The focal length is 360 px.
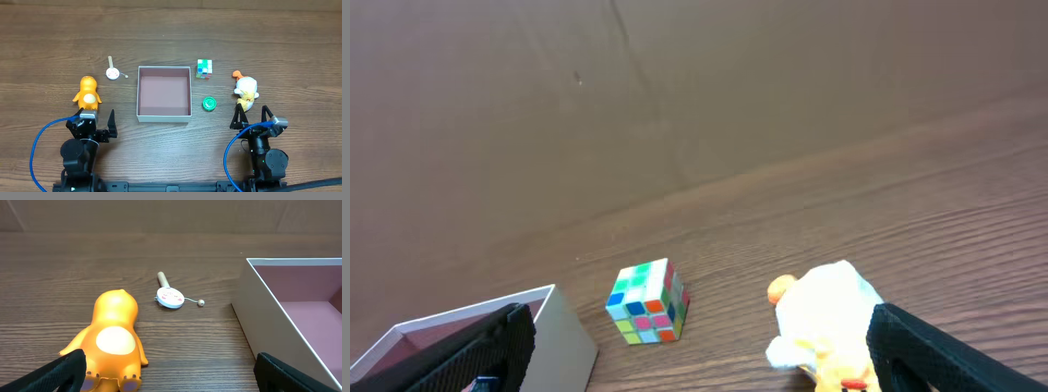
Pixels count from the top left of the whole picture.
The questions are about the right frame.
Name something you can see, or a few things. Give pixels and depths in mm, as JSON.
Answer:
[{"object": "small pastel puzzle cube", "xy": [647, 302], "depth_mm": 322}]

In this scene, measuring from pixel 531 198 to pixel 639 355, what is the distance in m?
0.45

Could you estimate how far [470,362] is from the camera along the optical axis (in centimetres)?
7.1

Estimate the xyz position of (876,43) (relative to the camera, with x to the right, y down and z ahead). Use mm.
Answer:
(268, -226, 522)

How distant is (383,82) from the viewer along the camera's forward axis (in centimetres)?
59.4

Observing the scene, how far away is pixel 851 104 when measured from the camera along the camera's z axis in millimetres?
560

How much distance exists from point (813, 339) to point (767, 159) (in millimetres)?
420

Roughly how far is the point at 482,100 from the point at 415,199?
0.895 feet

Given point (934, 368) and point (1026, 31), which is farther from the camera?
point (1026, 31)

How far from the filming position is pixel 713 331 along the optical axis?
33.5 cm

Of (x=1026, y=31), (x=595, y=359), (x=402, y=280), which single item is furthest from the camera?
(x=402, y=280)

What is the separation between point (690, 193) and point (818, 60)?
30.1 cm

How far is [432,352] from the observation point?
66 mm

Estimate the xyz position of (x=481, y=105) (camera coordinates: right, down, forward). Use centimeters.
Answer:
(-36.7, -15.3, 60.1)

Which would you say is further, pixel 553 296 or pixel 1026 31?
pixel 1026 31

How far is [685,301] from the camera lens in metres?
0.37

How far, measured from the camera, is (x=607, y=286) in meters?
0.46

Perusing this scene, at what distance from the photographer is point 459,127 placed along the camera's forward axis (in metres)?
0.62
